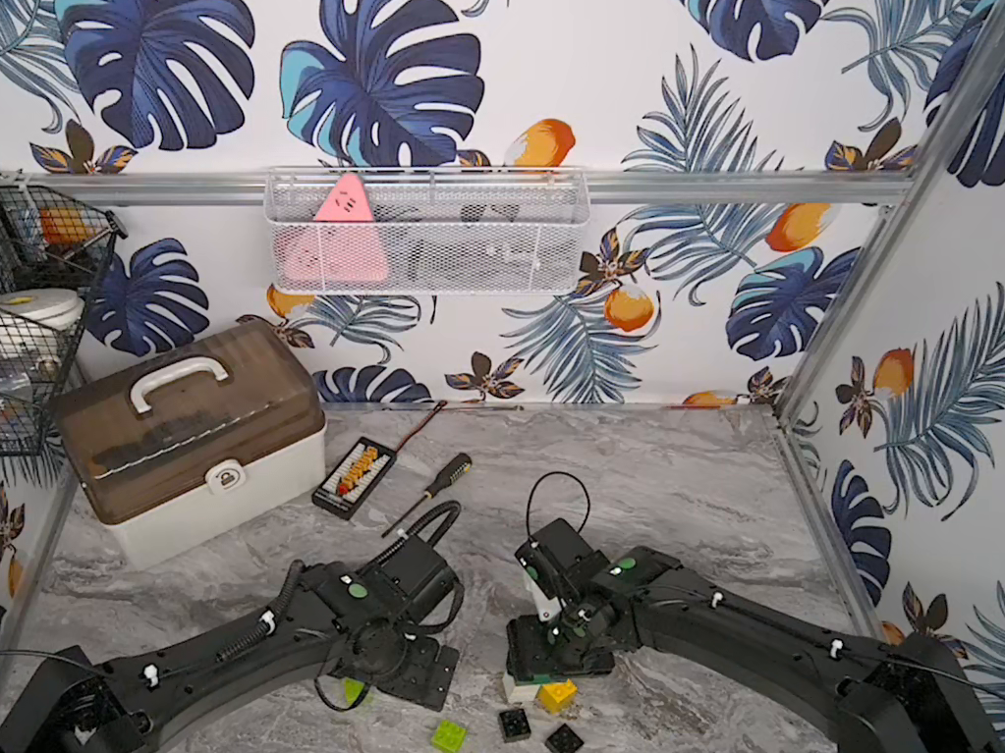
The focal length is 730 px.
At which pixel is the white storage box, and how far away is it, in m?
(195, 442), 0.904 m
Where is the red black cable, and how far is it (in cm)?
(438, 406), 123.6 cm
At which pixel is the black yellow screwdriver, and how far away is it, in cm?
(462, 463), 112.5 cm
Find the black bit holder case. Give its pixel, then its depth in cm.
(354, 478), 111.3 cm
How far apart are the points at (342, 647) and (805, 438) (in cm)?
100.8
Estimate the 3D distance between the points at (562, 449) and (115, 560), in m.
0.701
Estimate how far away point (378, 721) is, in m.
0.901
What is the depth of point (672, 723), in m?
0.896
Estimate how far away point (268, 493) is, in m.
0.991
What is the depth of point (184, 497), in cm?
94.6
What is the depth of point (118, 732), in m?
0.438
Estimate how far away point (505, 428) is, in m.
1.206
